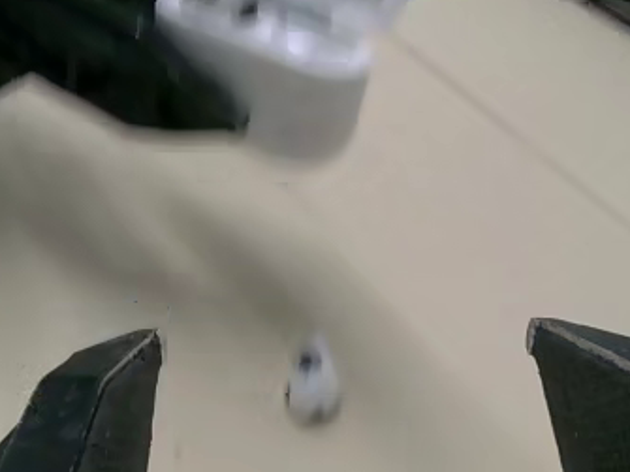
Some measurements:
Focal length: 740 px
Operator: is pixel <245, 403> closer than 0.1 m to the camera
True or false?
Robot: false
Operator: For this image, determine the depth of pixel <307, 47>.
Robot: It's roughly 0.16 m from the lens.
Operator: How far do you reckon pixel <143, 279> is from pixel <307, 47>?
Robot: Roughly 0.11 m.
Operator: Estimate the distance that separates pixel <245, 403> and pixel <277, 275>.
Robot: Roughly 0.06 m in a straight line.
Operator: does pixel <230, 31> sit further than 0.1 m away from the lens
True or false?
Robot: true
